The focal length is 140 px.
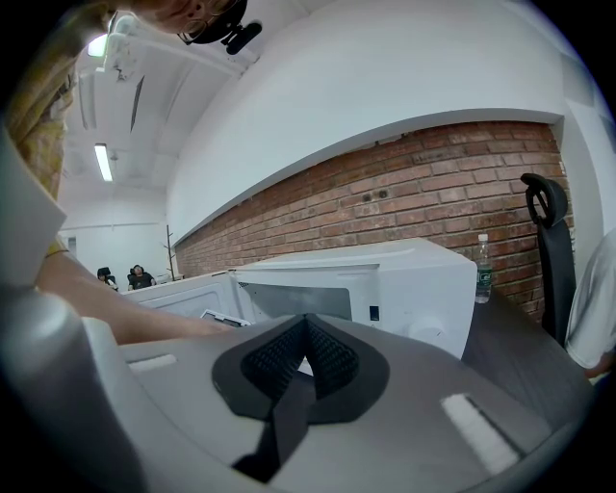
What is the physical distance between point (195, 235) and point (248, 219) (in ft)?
4.578

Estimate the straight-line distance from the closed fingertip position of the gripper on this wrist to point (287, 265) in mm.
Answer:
160

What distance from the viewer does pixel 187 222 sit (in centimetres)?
165.1

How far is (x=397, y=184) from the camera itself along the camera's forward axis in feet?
1.721

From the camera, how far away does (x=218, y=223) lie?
1.343 meters

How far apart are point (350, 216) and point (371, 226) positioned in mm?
105

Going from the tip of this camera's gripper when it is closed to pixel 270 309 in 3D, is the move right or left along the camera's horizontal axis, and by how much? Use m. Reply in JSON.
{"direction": "left", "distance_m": 0.113}

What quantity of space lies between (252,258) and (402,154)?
1127mm

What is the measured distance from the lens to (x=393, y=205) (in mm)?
548

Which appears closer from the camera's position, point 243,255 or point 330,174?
point 330,174

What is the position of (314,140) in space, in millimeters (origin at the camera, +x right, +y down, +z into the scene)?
(24, -460, 562)

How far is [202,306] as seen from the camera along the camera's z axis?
0.898ft

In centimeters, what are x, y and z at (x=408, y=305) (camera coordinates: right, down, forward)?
(10.1, 6.2, 12.4)

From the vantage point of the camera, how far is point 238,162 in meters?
0.868

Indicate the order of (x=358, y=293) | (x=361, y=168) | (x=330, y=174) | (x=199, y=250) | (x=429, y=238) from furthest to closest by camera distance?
(x=199, y=250), (x=330, y=174), (x=361, y=168), (x=429, y=238), (x=358, y=293)

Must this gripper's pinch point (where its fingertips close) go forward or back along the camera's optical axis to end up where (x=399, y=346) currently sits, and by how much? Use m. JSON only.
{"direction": "back", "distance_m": 0.047}

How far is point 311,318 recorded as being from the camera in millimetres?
101

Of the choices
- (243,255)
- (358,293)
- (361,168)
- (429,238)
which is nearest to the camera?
(358,293)

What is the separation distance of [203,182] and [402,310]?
1756 millimetres

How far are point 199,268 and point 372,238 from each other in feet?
7.529

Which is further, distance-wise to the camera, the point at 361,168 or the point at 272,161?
the point at 272,161

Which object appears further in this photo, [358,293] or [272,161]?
[272,161]

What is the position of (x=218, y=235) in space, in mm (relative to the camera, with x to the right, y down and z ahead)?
(-952, -93, 1380)

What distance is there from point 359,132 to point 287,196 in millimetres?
518

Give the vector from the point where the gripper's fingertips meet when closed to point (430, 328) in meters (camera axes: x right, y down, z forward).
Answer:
(0.130, 0.032, 0.002)

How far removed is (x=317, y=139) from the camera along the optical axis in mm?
554

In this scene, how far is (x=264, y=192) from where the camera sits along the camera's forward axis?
93.9 centimetres
